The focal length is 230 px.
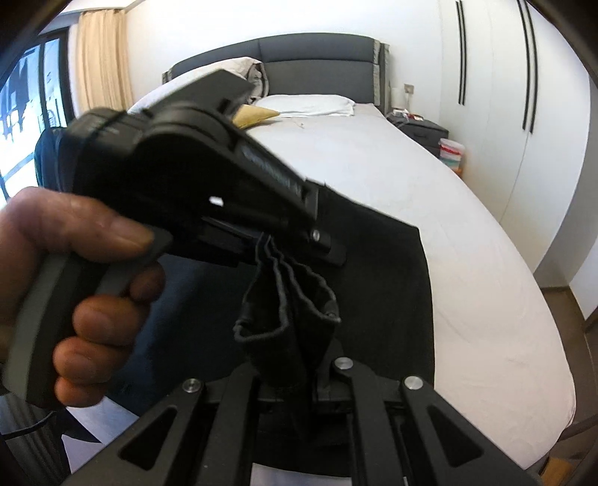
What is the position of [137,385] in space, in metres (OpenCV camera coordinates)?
(-0.129, 0.101, 0.126)

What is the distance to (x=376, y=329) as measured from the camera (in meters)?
0.152

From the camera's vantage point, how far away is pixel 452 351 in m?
0.150

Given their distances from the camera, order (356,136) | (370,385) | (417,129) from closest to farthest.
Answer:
(370,385), (356,136), (417,129)

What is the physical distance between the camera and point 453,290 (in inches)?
7.84

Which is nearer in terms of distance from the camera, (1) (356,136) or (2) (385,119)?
(1) (356,136)

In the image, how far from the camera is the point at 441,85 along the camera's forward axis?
1.194 m

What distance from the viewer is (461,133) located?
1153 mm

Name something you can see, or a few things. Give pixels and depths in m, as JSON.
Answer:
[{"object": "bed", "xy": [430, 194], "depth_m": 0.365}]

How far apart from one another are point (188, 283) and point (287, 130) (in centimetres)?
78.6

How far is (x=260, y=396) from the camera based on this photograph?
7.1 centimetres

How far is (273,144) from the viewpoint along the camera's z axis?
0.627 metres

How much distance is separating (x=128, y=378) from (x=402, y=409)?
0.194m

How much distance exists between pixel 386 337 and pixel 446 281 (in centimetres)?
11.6

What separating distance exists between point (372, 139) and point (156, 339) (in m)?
0.778

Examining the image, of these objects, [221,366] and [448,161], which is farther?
[448,161]

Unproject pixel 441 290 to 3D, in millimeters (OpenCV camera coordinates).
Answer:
(144, 33, 201)

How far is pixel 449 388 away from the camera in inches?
5.00
